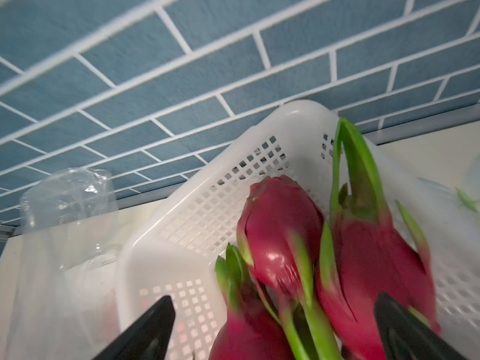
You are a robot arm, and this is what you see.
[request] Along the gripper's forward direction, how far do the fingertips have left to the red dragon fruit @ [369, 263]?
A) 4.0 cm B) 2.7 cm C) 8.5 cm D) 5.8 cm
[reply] A
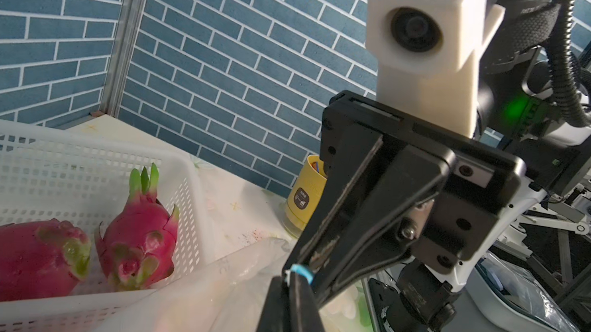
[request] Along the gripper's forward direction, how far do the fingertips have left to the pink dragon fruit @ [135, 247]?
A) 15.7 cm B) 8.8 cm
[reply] A
